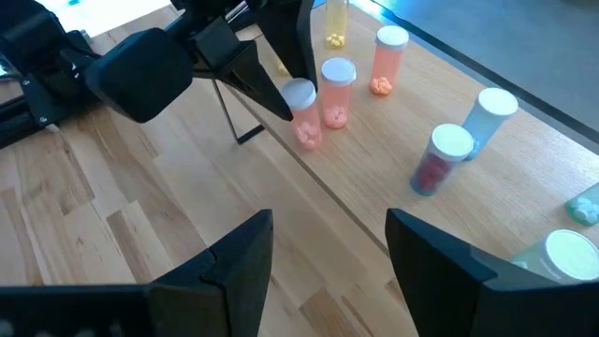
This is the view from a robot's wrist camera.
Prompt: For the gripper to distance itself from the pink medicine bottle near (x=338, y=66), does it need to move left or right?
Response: left

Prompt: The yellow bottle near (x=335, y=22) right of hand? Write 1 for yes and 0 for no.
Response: 1

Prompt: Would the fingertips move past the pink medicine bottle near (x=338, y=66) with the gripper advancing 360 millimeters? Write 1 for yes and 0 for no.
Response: 1

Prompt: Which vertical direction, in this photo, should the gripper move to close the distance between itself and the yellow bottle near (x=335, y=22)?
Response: up

